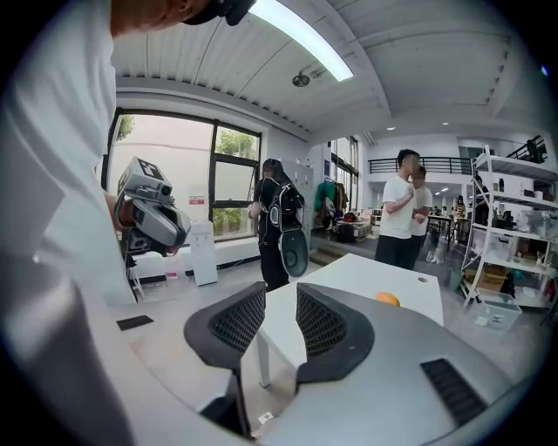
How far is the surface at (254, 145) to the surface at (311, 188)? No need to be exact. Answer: 5 ft
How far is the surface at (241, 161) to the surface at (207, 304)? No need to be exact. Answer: 8 ft
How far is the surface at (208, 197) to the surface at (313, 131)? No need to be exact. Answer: 9 ft
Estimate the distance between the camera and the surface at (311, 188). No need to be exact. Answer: 9 ft
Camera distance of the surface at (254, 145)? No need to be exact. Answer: 8 ft
